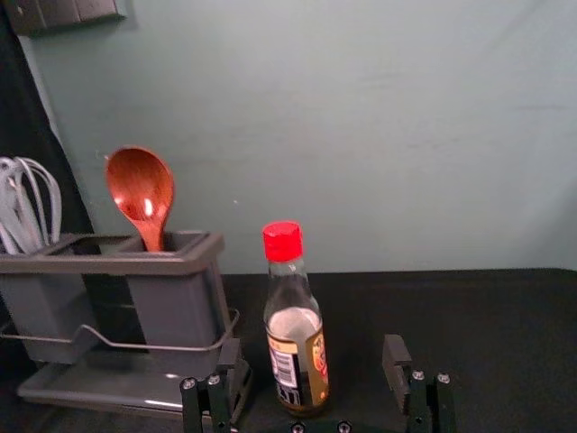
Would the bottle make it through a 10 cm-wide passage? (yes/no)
yes
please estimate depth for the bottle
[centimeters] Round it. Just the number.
27
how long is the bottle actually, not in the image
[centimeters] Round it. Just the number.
16
